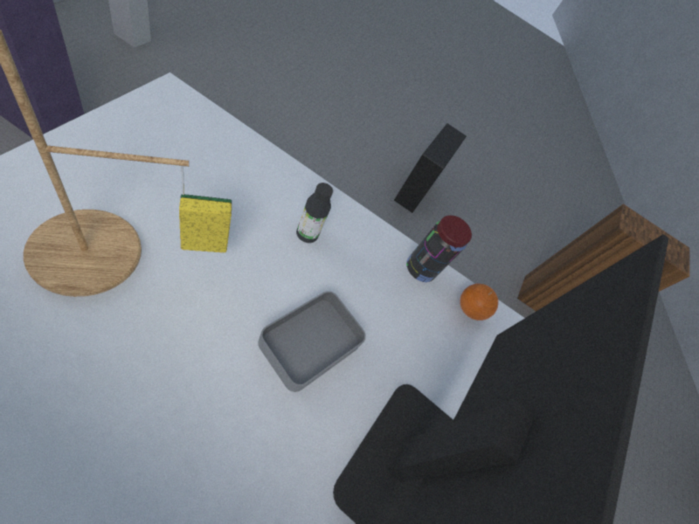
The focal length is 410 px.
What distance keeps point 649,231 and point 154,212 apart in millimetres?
1846

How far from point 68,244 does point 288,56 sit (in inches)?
93.43

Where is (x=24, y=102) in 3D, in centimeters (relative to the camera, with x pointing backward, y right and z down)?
(-40.6, -32.5, -15.9)

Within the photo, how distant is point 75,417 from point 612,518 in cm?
59.2

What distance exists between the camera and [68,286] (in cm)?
59.7

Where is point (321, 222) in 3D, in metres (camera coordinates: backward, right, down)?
(-0.736, -0.050, -0.072)

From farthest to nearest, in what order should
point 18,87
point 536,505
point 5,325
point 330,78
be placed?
point 330,78 > point 5,325 > point 18,87 > point 536,505

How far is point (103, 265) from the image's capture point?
62.8 centimetres

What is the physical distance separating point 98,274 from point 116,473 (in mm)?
284

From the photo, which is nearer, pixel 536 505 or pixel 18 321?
pixel 536 505

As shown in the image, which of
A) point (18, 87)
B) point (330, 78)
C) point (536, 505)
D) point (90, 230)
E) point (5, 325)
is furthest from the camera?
point (330, 78)

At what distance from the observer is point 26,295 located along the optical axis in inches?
23.09

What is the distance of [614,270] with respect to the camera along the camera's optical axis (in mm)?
499

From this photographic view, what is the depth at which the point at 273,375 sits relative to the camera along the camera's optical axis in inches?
25.03

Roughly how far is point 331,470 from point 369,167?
75.54 inches

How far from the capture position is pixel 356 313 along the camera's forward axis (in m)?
0.739

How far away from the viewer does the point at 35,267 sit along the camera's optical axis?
596 millimetres

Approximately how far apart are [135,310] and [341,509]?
0.419 metres

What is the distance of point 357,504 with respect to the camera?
1.872 feet

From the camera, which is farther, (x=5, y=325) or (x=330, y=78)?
(x=330, y=78)

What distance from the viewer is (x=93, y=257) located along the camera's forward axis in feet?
2.067

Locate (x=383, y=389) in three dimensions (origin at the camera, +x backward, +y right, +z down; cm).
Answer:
(-67.9, 5.6, 21.4)
